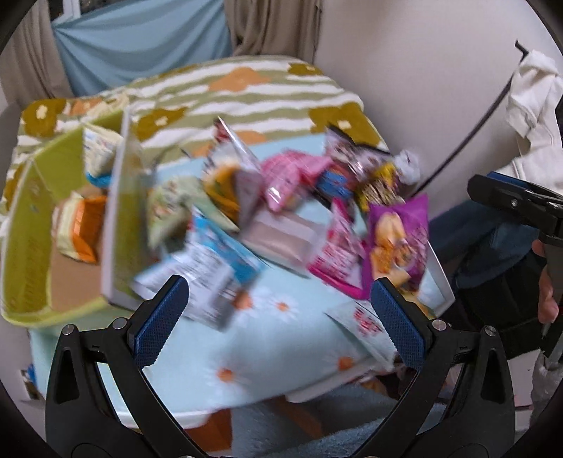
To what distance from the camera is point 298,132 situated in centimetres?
69.8

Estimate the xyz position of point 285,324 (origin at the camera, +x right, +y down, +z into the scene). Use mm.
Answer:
(6, 134, 249)

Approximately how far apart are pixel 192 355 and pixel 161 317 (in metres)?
0.20

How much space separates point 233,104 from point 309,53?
0.88 metres

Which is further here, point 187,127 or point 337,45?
point 337,45

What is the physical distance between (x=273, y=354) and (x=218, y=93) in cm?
90.7

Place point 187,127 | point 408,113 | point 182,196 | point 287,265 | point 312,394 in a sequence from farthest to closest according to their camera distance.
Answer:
point 408,113 → point 187,127 → point 287,265 → point 182,196 → point 312,394

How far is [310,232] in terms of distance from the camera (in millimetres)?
278

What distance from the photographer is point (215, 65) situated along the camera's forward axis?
2.879 feet

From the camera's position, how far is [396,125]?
2.741ft

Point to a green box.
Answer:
(25, 225)

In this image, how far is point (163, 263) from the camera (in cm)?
20.4

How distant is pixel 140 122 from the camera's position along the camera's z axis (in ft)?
2.22

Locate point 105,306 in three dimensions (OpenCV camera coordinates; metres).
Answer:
(-0.151, 0.077, 0.130)

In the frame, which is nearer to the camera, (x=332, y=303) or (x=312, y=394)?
(x=312, y=394)

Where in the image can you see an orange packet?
[79,229]

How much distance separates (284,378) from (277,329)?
0.219 feet

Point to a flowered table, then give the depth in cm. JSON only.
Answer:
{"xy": [274, 352], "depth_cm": 23.0}

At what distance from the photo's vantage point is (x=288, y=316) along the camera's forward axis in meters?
0.26

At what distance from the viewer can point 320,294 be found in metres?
0.27
